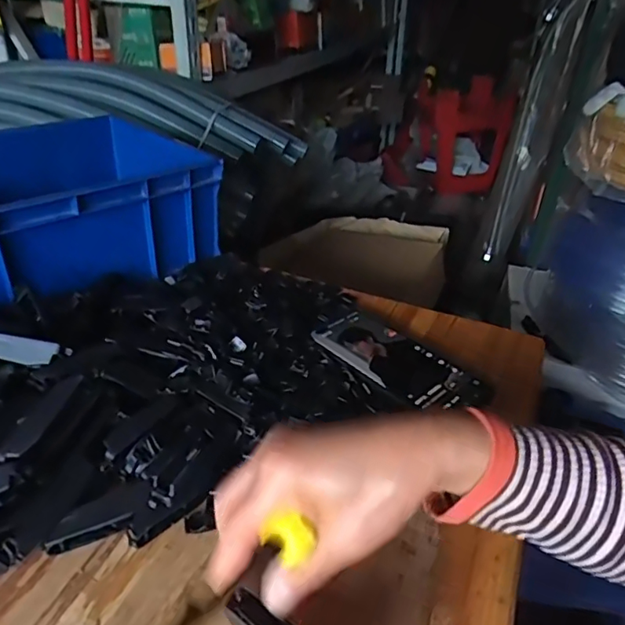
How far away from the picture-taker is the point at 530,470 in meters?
0.267

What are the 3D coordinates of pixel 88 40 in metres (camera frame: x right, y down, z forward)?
(-0.455, -0.552, 1.091)

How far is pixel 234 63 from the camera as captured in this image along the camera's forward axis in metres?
1.260

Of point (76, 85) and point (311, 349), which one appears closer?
point (311, 349)

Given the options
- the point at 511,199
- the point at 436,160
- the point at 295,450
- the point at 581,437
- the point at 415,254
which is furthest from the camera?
the point at 436,160

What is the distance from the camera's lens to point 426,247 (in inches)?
43.23

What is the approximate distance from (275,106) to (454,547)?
1.503 m

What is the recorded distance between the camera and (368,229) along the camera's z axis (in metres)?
1.284

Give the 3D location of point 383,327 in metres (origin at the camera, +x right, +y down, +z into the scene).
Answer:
(0.070, 0.014, 0.531)

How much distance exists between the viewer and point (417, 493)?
9.90 inches

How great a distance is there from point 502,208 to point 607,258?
0.471m

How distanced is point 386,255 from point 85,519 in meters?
0.917

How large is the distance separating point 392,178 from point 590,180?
1764 millimetres

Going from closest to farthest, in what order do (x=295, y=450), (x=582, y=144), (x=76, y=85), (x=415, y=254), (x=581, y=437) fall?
(x=295, y=450)
(x=581, y=437)
(x=582, y=144)
(x=76, y=85)
(x=415, y=254)

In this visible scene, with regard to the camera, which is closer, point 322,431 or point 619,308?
point 322,431

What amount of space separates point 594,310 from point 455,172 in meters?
1.861

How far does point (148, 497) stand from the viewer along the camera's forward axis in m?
0.346

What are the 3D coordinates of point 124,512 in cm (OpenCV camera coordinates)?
(-12.0, 12.8, 34.4)

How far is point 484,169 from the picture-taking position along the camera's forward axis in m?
2.575

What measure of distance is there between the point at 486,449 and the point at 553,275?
784 millimetres

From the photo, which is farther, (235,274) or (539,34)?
(539,34)

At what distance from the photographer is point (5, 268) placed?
0.485m

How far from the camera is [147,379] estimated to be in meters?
0.406
